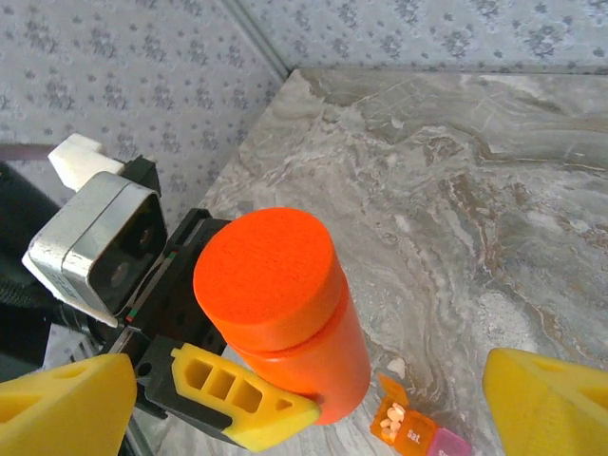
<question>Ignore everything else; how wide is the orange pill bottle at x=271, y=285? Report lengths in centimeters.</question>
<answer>4.6 cm</answer>
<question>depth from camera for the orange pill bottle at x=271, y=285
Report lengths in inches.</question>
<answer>4.7 in</answer>
